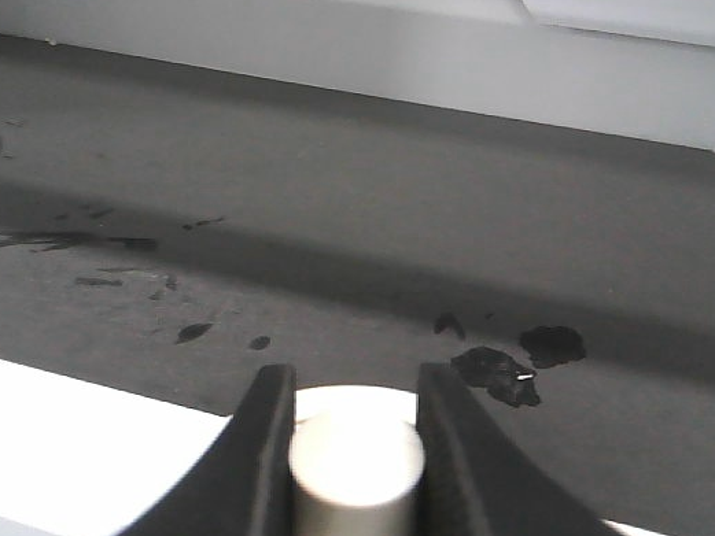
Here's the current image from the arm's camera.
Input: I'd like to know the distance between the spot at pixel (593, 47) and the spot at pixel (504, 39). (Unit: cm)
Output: 11.3 centimetres.
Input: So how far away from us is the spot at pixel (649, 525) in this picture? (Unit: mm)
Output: 308 millimetres.
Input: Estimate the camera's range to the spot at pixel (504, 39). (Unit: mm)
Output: 892 millimetres.
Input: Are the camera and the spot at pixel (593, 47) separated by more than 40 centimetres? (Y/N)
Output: Y.
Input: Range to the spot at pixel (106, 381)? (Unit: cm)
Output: 35.2 centimetres.
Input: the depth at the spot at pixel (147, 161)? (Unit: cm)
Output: 64.0 centimetres.
